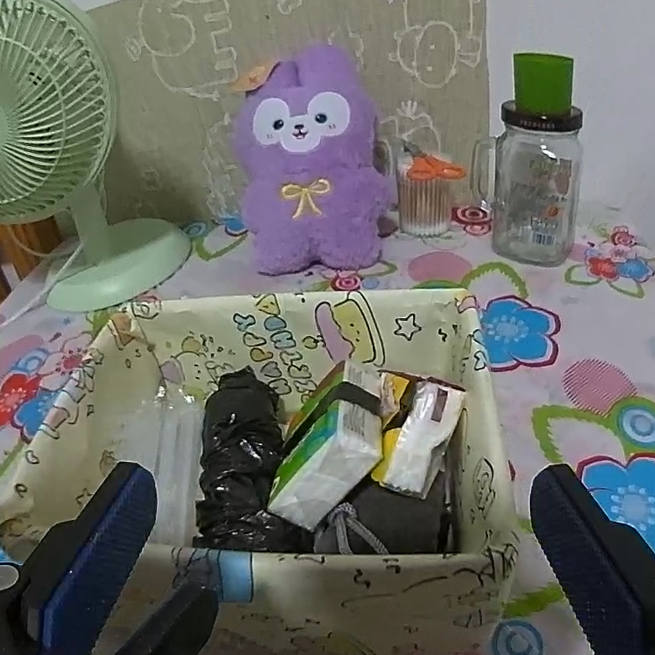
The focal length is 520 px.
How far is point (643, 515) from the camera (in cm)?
23.6
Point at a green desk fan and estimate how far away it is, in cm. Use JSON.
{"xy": [7, 92], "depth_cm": 30.2}
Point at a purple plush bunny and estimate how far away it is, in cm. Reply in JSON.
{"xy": [301, 138], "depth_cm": 43.7}
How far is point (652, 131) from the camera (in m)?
0.480
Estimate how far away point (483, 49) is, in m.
0.460
